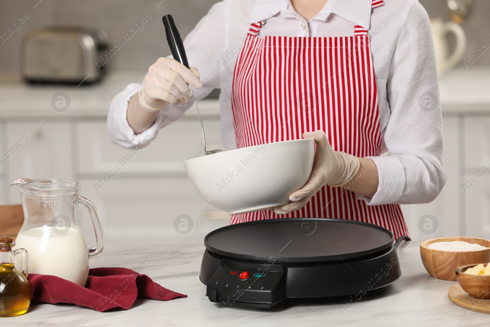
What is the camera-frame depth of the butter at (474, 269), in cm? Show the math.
Opposite edges: (463, 272), (484, 268)
True span across the view ≈ 3.3 cm
Span in pixels = √((484 − 463)² + (272 − 268)²) = 21 px
Focal length ≈ 1300 px
Distance = focal length × true span ÷ span in pixels = 1300 × 3.3 ÷ 21 = 204.3 cm
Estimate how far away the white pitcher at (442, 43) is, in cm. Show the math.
Opposite edges: (431, 18), (439, 75)
True span across the view ≈ 18.7 cm
Span in pixels = √((439 − 431)² + (75 − 18)²) = 58 px
Distance = focal length × true span ÷ span in pixels = 1300 × 18.7 ÷ 58 = 419.1 cm
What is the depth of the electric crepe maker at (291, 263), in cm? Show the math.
Opposite edges: (204, 252), (411, 239)
True span across the view ≈ 32.0 cm
Span in pixels = √((411 − 204)² + (252 − 239)²) = 207 px
Distance = focal length × true span ÷ span in pixels = 1300 × 32.0 ÷ 207 = 201.0 cm
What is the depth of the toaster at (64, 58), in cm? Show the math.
Opposite edges: (20, 54), (107, 54)
True span across the view ≈ 29.8 cm
Span in pixels = 107 − 20 = 87 px
Distance = focal length × true span ÷ span in pixels = 1300 × 29.8 ÷ 87 = 445.3 cm
